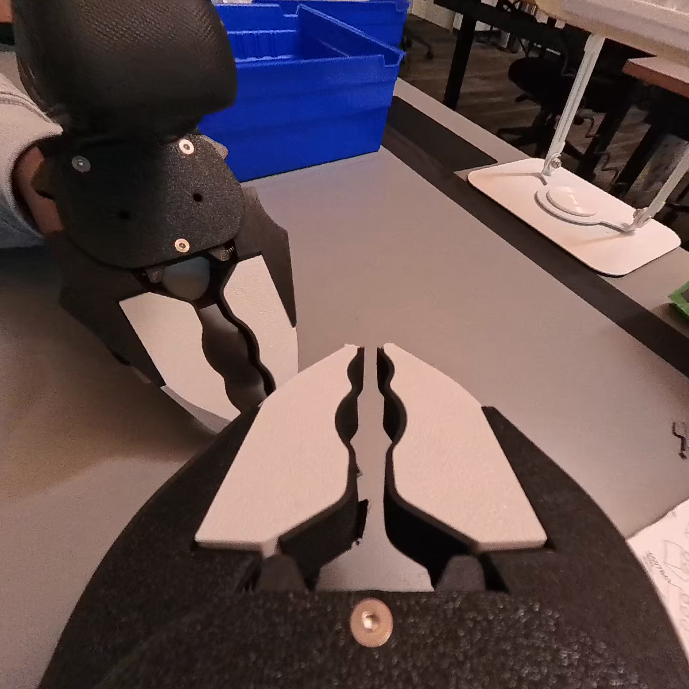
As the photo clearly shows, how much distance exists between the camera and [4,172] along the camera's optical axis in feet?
0.665

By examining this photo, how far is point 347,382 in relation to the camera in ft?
0.339

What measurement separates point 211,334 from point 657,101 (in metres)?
1.691

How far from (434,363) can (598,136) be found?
1974 millimetres

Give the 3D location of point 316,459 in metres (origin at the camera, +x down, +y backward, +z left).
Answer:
(0.026, -0.079, 0.006)

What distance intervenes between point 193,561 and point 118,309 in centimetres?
13.3

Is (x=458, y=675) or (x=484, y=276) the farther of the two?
(x=484, y=276)

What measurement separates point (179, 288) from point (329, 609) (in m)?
0.172

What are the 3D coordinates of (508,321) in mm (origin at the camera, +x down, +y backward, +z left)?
(-18, -296, -141)

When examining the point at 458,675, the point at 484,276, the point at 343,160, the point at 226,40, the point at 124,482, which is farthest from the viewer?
the point at 343,160

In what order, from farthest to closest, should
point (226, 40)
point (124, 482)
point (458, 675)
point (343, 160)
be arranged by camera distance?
point (343, 160) > point (124, 482) > point (226, 40) > point (458, 675)

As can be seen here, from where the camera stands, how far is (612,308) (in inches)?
12.38

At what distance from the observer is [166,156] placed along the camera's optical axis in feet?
0.540

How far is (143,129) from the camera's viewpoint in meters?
0.104

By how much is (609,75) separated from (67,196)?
2.034 m

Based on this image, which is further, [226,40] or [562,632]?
[226,40]

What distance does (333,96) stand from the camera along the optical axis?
402mm

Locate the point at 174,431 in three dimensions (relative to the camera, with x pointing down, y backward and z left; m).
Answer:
(0.053, -0.216, 0.099)

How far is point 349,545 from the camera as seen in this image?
74mm

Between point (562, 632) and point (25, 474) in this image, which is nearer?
point (562, 632)

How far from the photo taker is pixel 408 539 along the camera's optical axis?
0.068 metres

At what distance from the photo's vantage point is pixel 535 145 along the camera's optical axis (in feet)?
7.046

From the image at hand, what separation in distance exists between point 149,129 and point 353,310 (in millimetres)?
197
